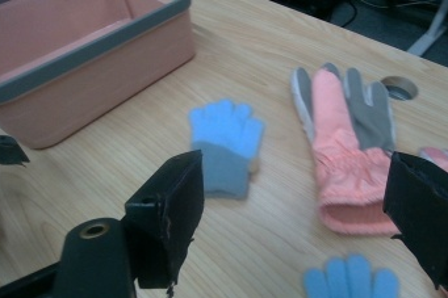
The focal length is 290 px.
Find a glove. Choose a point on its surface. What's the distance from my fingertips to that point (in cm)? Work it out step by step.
Where the fingertips would meet: pixel (288, 173), depth ~ 11.2 cm
Glove: pixel (343, 292), depth ~ 22.3 cm
Ahead = object depth - fingertip depth = 22.3 - 11.2 = 11.1 cm
Right of the fingertips ~ 5.2 cm
Down from the fingertips ~ 10.0 cm
Distance = sqrt(ahead**2 + right**2 + down**2) = sqrt(11.1**2 + 5.2**2 + 10.0**2) = 15.8 cm
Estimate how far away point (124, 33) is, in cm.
30.3
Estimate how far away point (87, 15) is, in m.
0.433
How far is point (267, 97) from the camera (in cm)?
36.5
